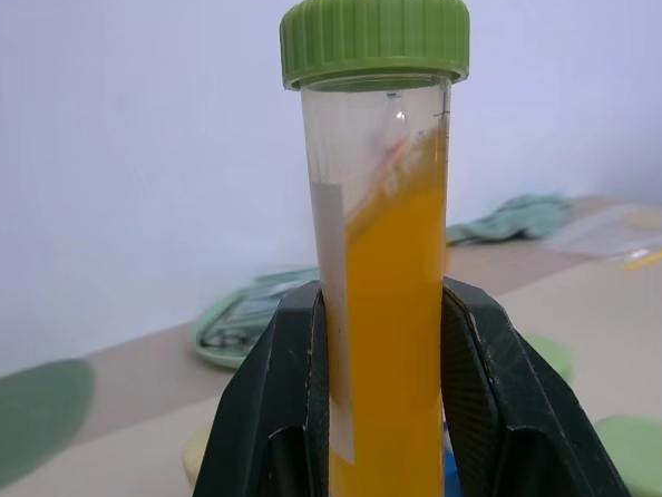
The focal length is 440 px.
- Measure the surface at <376, 30> to the surface at <52, 448>, straight line.
- 43.6 cm
- Is the green cap near <376, 36> nearer the camera than the surface at <52, 448>, or is it the reverse?
- the green cap near <376, 36>
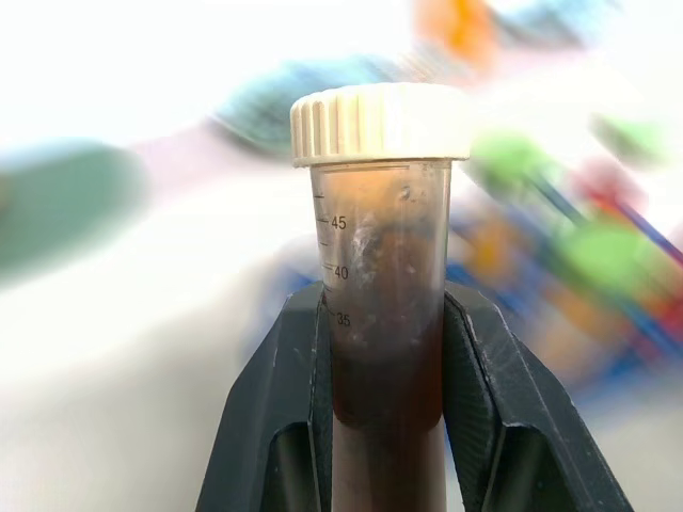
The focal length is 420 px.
- Measure the dark brown test tube near <384, 268> to the surface at <435, 372>, straight line.
- 2.5 cm
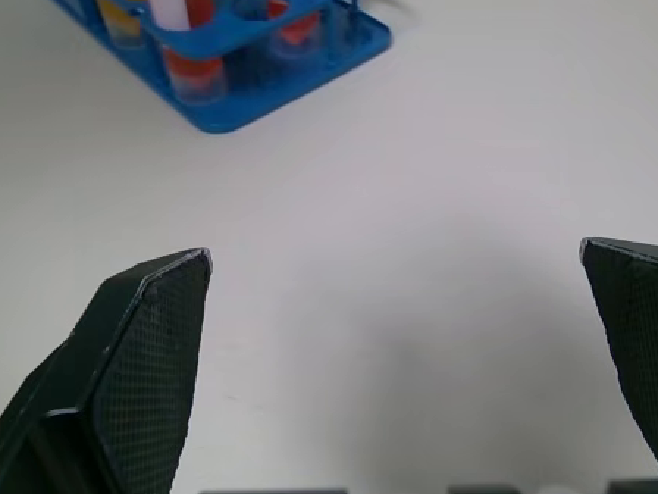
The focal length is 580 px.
- Measure the surface at <243, 124> to the surface at <475, 362>, straight line.
- 16.2 cm
